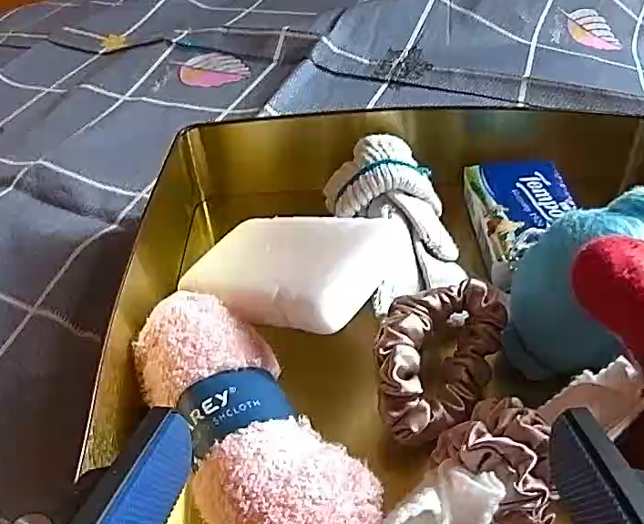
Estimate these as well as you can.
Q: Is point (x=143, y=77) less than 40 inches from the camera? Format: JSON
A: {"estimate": true}
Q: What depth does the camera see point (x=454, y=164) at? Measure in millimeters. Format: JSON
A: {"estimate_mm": 310}
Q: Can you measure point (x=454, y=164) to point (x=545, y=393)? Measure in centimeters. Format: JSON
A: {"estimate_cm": 14.5}
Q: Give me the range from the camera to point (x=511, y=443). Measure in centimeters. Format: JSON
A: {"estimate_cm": 15.4}
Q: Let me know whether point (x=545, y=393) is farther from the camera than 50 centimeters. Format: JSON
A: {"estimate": false}
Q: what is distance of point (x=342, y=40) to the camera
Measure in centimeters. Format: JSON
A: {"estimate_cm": 44.9}
